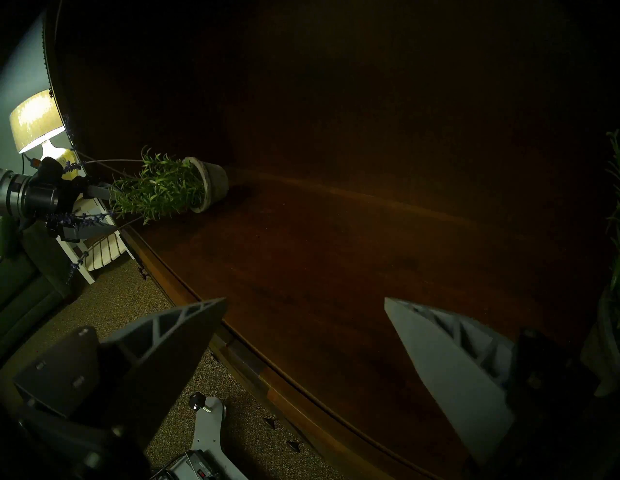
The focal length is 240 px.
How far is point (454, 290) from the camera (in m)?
0.21
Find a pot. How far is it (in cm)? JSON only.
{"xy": [214, 175], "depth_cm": 41.3}
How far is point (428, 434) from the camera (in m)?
0.13
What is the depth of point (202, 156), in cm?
59.8
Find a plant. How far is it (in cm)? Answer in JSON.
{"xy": [168, 185], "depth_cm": 35.3}
